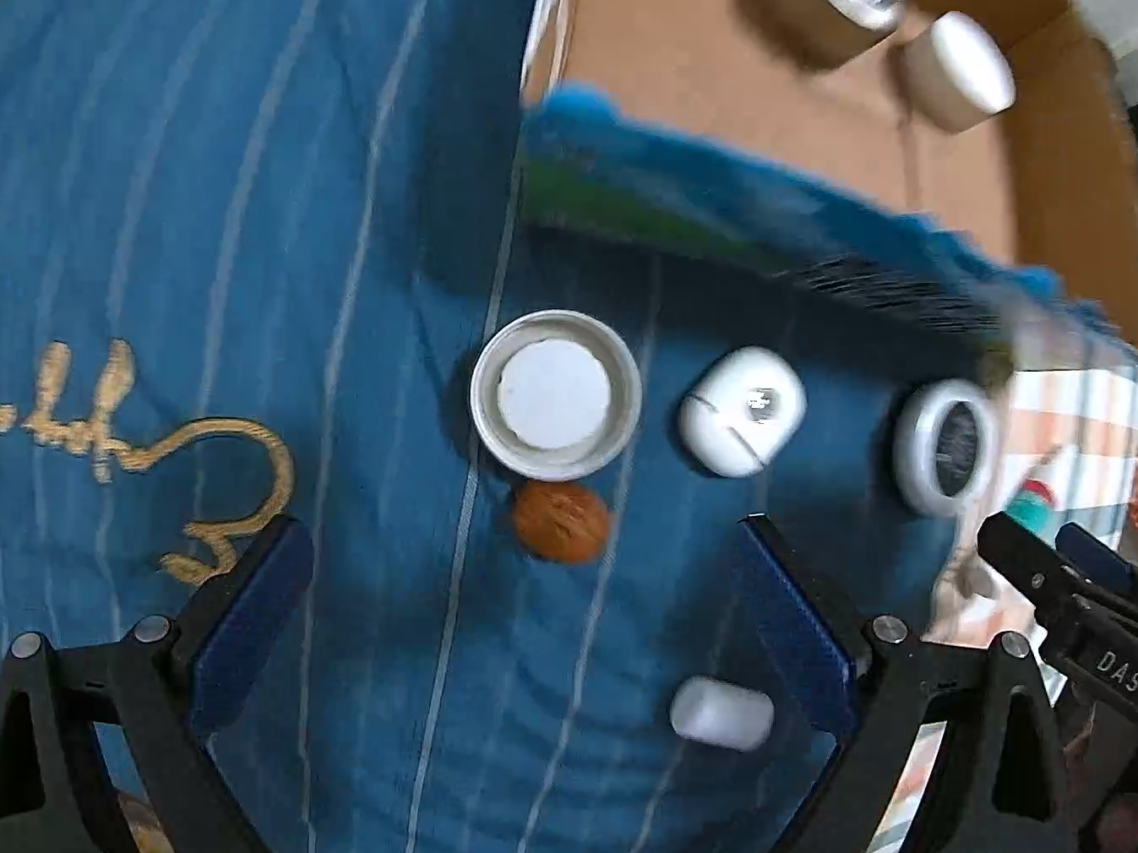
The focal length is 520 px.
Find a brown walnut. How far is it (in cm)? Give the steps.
Pixel: (561, 522)
Edge pixels: (510, 513), (610, 529)
Size in pixels = sqrt((610 - 510)**2 + (529 - 513)**2) = 101 px
Actual size ~ 4.2 cm
Depth = focal length * actual size / size in pixels = 520 * 4.2 / 101 = 21.6 cm
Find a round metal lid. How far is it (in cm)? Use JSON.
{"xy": [557, 395], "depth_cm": 20.2}
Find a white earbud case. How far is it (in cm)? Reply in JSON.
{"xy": [743, 410], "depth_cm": 20.4}
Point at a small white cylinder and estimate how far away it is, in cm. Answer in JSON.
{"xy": [721, 714], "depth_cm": 19.6}
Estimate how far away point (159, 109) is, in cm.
21.3
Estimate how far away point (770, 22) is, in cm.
21.7
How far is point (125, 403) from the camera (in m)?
0.216
